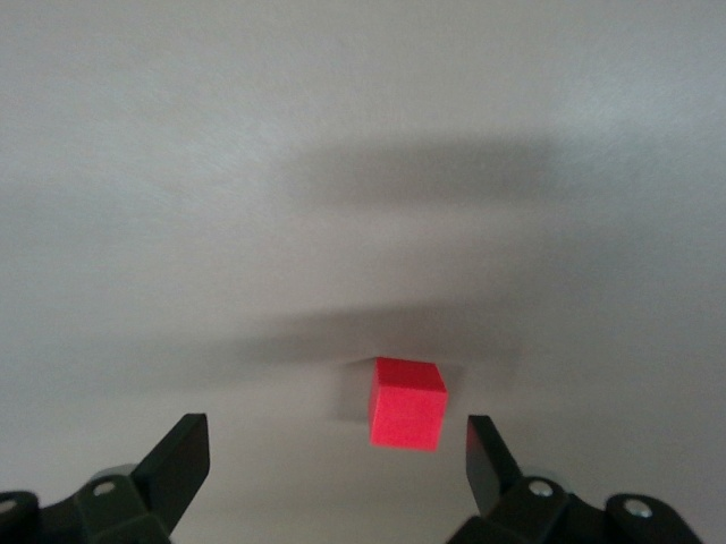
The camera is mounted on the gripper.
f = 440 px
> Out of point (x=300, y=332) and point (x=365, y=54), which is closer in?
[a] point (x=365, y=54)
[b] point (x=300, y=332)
a
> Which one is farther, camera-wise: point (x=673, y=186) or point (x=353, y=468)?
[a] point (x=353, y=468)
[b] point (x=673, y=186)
a
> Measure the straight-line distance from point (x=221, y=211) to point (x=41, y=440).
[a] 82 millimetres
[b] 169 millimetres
b
